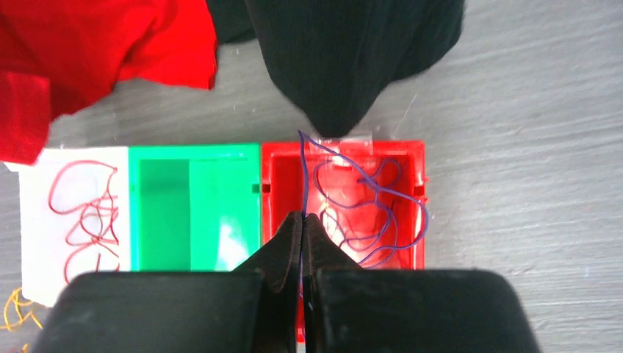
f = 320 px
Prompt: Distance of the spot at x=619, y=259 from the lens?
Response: The depth is 10.3 inches.

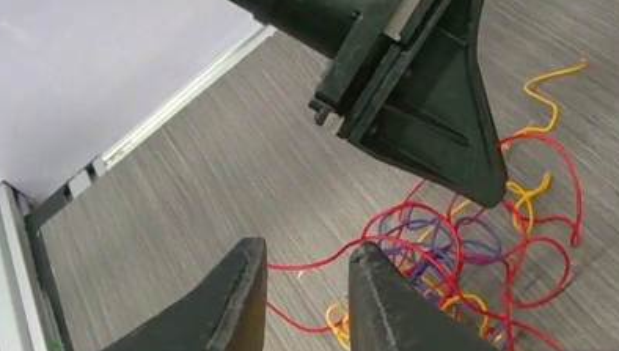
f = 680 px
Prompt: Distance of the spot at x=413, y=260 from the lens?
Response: The depth is 15.5 inches.

